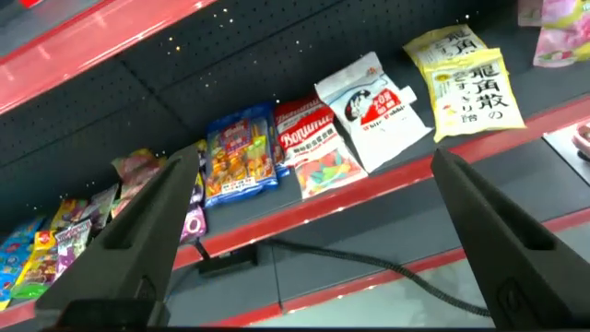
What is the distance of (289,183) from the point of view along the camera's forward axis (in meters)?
0.589

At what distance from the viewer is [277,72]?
67.3cm

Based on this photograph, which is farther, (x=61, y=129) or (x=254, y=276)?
(x=254, y=276)

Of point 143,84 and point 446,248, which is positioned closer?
point 143,84

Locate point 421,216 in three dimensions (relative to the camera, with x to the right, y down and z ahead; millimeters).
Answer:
(355, 122, 859)

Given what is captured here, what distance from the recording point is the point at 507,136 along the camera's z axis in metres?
0.500

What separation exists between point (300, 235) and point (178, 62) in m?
0.598

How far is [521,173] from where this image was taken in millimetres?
821

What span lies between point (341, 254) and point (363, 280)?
0.306 feet

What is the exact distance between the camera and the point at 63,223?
2.562ft

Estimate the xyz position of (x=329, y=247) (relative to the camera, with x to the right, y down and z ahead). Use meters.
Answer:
(0.099, 0.222, 0.903)

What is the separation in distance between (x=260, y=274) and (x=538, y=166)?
0.841 m

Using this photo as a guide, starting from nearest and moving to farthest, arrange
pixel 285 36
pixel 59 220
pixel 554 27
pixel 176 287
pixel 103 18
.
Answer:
pixel 103 18
pixel 554 27
pixel 285 36
pixel 59 220
pixel 176 287

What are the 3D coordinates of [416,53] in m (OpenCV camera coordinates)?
(0.253, -0.251, 0.638)

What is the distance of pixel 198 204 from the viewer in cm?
63.5

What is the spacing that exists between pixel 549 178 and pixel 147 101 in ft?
3.330

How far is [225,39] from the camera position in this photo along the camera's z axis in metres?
0.602

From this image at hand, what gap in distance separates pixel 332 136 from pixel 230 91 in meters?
0.273

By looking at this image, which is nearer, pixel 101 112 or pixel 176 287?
pixel 101 112

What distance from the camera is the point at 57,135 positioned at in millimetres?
700

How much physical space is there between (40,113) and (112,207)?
25.2 centimetres

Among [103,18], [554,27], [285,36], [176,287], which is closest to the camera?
[103,18]

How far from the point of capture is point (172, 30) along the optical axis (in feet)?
1.873
